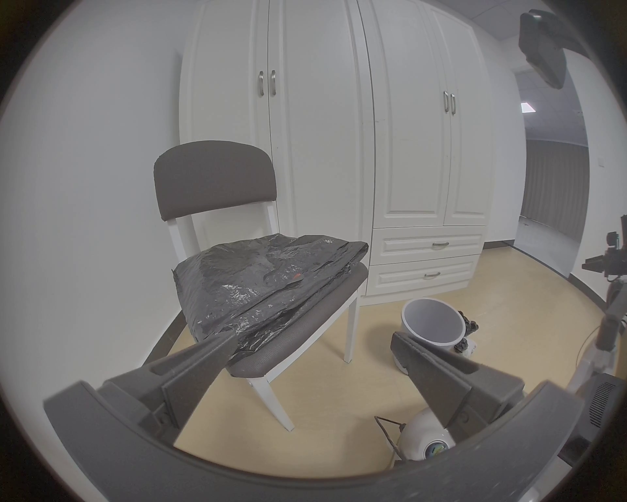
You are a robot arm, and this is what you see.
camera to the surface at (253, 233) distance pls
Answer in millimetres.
696 mm

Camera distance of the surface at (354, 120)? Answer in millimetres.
534 mm

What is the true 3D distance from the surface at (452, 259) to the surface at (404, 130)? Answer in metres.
0.730 m

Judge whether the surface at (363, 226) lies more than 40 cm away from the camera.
Yes

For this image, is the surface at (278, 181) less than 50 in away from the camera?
Yes

